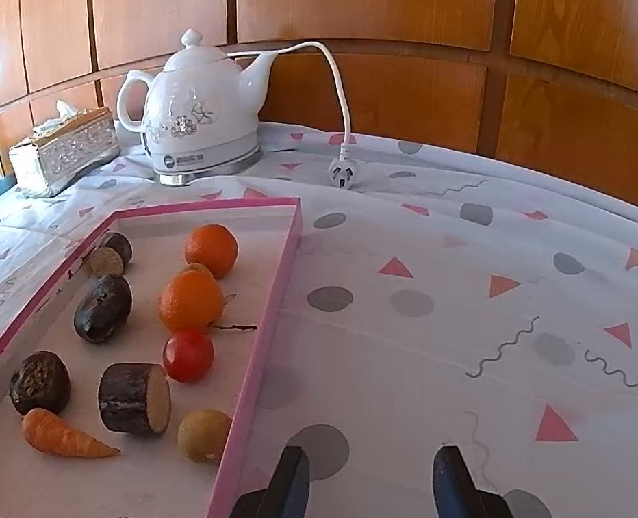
camera depth of the spot at pixel x=270, y=424 (millimetres)	198
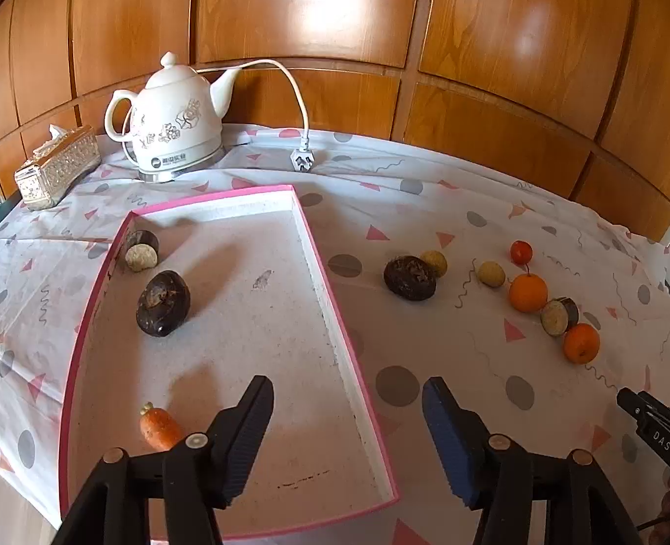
camera depth of the spot at pixel x=165, y=84 (millimetres)	321
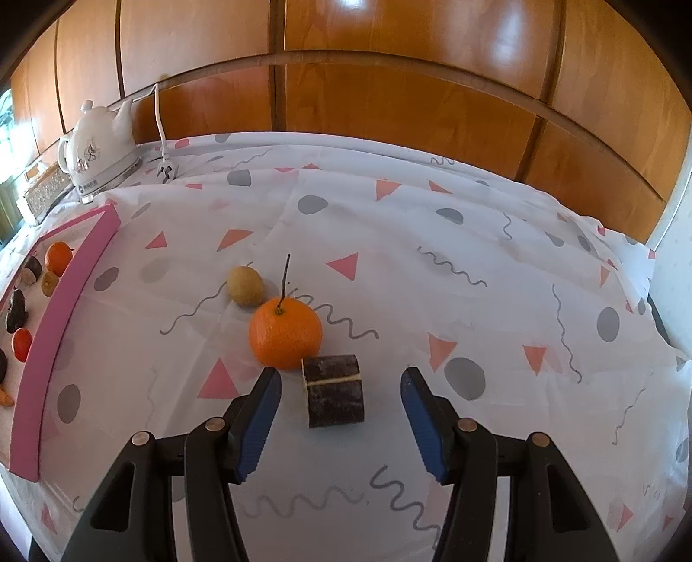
camera depth of the spot at pixel x=217, y=211 (millimetres)	242
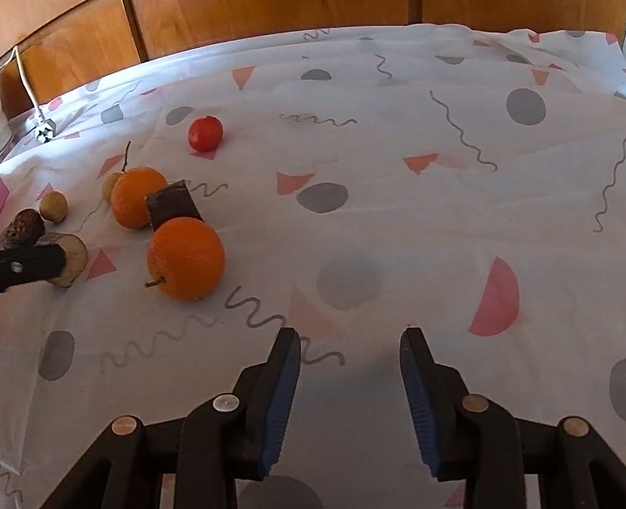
camera depth of the spot at pixel x=82, y=329 (millimetres)	159
